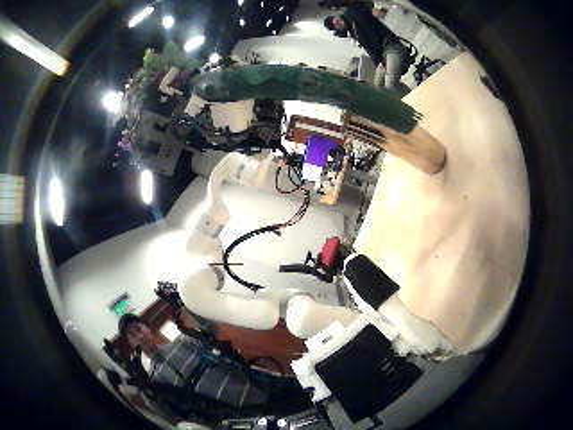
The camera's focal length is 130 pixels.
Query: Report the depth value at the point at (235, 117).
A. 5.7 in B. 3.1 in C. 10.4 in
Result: A. 5.7 in
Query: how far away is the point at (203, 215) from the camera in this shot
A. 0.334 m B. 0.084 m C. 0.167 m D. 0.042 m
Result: A. 0.334 m
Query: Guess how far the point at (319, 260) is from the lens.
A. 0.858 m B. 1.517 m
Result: B. 1.517 m
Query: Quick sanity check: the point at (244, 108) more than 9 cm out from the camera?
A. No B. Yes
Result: B. Yes
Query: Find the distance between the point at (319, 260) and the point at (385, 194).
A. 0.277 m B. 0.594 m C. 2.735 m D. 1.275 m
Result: D. 1.275 m
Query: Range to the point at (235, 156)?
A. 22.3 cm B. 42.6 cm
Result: B. 42.6 cm
